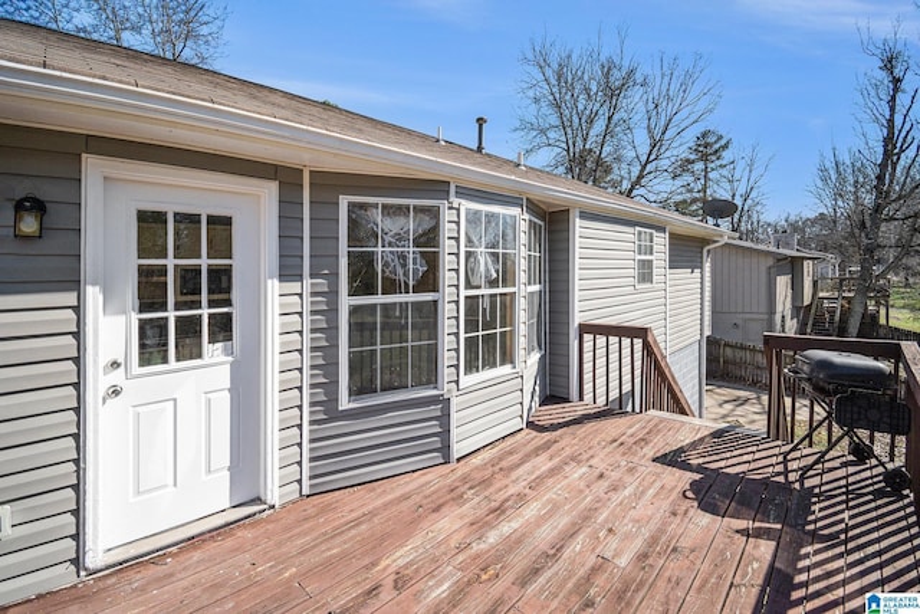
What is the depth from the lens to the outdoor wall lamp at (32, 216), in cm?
211.1
